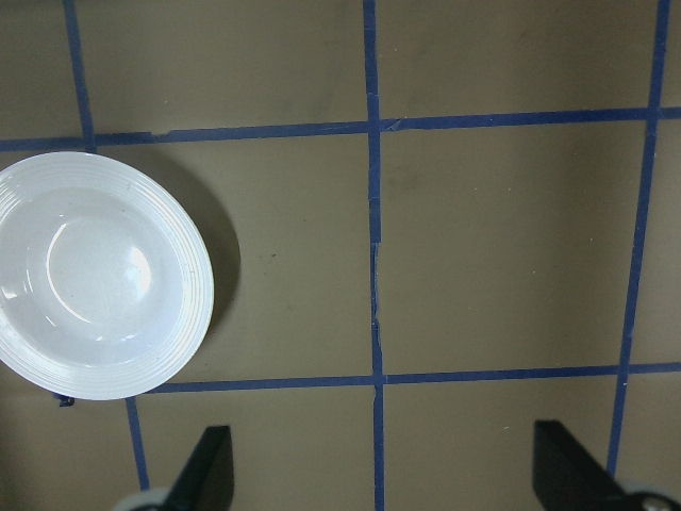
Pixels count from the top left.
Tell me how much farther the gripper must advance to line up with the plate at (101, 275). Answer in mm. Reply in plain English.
In the pointing direction, the distance still to close between the jaws and the plate at (101, 275) is 289 millimetres.
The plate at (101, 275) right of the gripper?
No.
